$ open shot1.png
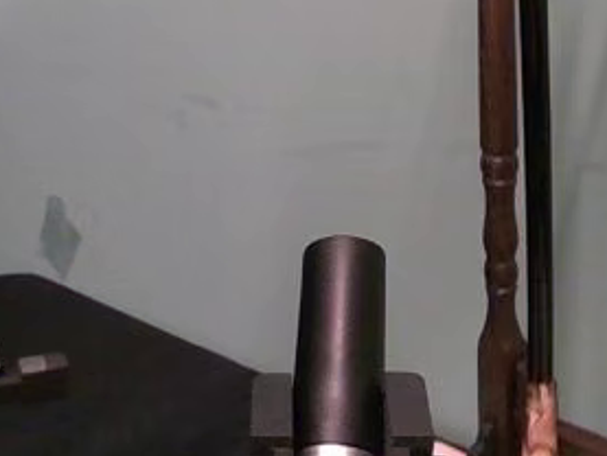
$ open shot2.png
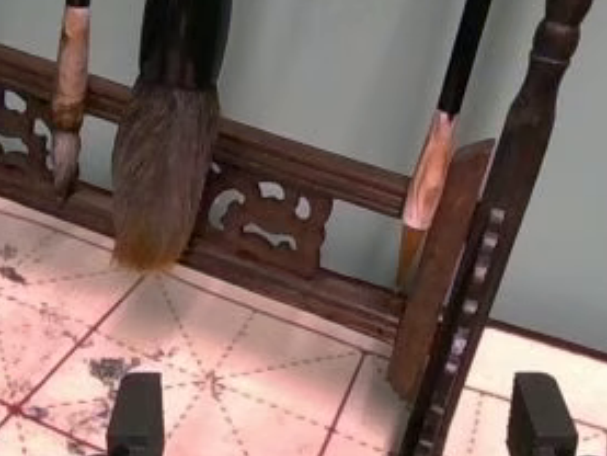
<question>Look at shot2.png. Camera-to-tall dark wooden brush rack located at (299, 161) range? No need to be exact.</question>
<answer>Around 28 cm.</answer>
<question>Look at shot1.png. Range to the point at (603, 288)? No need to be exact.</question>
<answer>Around 43 cm.</answer>
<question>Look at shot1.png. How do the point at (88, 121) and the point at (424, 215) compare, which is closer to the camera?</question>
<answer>The point at (424, 215).</answer>
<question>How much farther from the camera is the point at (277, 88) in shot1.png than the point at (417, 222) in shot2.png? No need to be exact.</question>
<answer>29 cm.</answer>
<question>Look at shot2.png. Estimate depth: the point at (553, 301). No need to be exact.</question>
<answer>Around 40 cm.</answer>
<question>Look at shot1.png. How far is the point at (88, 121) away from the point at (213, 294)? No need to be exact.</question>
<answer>Around 18 cm.</answer>
